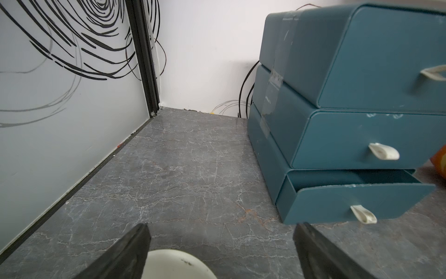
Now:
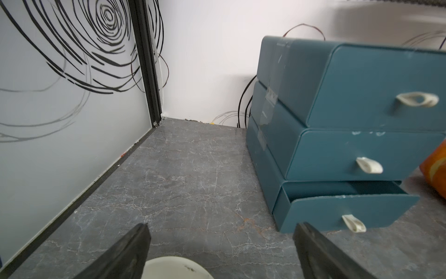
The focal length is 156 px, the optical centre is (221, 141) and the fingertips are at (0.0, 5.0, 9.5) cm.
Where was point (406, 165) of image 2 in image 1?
[423, 151]
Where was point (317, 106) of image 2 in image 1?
[330, 83]
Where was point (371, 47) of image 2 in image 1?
[398, 8]
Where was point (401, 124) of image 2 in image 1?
[422, 105]
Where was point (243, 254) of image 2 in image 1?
[245, 246]
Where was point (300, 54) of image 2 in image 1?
[310, 26]
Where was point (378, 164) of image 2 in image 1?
[393, 150]
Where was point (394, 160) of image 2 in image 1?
[411, 145]
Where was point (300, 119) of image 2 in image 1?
[309, 100]
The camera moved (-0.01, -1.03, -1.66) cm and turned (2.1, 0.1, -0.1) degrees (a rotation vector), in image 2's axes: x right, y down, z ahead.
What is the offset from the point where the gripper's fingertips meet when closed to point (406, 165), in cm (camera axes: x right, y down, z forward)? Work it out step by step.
Same point in image 1: (423, 151)
Lens distortion: small
Corrected for the turn = (423, 151) rotated by (-2.1, -0.1, 0.1) degrees = (423, 157)
Parallax in x = 423 − 406 = 17 px
Pixels from centre = 423 − 221 = 202 px
Depth = (focal length × move right − pixels from centre × move ahead) / parallax = (156 × (-0.01) − 202 × (-1.66)) / 17 = (-1.56 − (-335.32)) / 17 = 333.76 / 17 = 19.6 cm
Right of the camera = (x − centre x) × depth / focal length = (406 − 221) × 19.6 / 156 = 23.2 cm
Down from the camera = (y − centre y) × depth / focal length = (165 − 141) × 19.6 / 156 = 3.0 cm
From the fingertips = (right, down, depth) − fingertips = (23.2, 3.0, 19.6) − (0.0, 5.0, 9.5) = (23.2, -2.0, 10.1) cm
If I closed now, would that point be between the fingertips? no
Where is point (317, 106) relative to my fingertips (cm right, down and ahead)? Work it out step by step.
Same point in image 1: (330, 83)
Lens distortion: small
Corrected for the turn = (330, 83) rotated by (-2.1, -0.1, 0.1) degrees = (328, 90)
Parallax in y = 90 − 106 = -16 px
Pixels from centre = 90 − 141 = -51 px
Depth = (focal length × move down − pixels from centre × move ahead) / parallax = (156 × (-1.03) − (-51) × (-1.66)) / (-16) = (-160.68 − 84.66) / (-16) = -245.34 / (-16) = 15.3 cm
Right of the camera ≈ 9.4 cm
Down from the camera ≈ -3.2 cm
From the fingertips = (right, down, depth) − fingertips = (9.4, -3.2, 15.3) − (0.0, 5.0, 9.5) = (9.4, -8.2, 5.8) cm
If I closed now, would that point be between the fingertips? no
